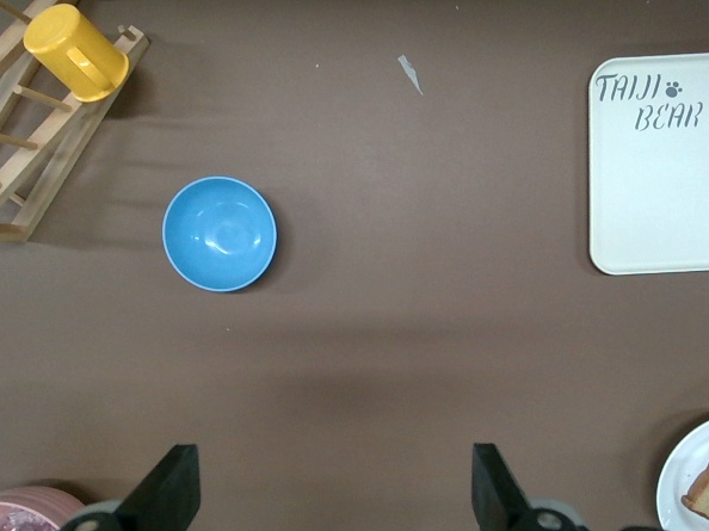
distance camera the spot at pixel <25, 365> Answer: 62.3 centimeters
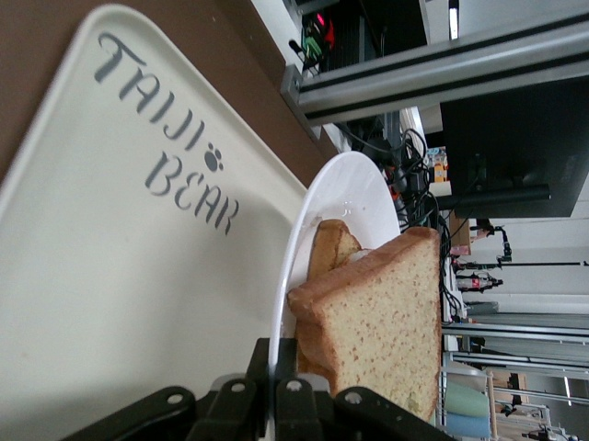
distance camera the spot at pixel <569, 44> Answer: 27.0 centimeters
